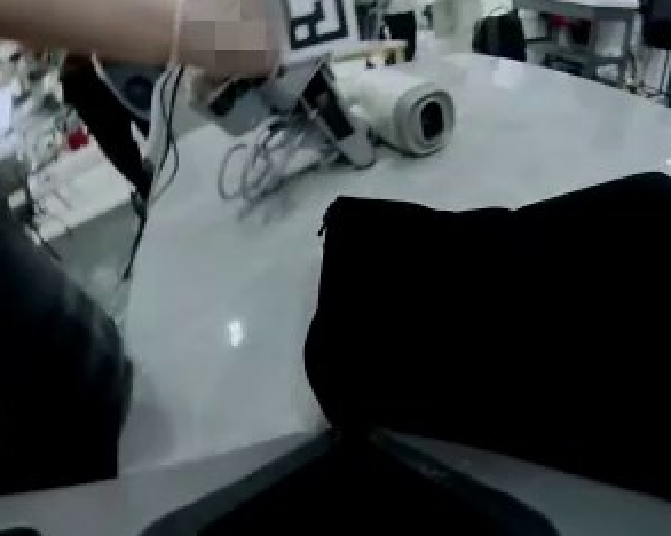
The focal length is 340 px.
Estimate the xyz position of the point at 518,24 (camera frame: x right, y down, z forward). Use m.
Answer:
(1.078, -1.469, 1.647)

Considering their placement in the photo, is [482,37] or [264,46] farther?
[482,37]

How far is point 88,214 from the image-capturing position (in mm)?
2496

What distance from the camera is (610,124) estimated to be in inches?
12.59

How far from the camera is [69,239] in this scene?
2.316 m

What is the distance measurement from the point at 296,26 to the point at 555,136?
28.5cm

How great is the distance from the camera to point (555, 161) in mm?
284

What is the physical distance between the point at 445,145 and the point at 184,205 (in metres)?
0.292

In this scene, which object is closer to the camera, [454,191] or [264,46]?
[264,46]

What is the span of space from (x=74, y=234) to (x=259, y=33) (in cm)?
289.4

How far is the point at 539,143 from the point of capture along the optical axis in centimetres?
31.4

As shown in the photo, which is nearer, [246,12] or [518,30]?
[246,12]

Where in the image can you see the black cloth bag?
(591, 312)

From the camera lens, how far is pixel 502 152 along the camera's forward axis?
1.022 ft

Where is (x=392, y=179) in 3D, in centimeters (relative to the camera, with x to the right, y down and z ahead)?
(5.3, -8.2, 31.3)

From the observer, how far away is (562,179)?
261 millimetres

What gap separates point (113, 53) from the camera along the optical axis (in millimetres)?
236

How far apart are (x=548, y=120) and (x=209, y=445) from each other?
1.489ft
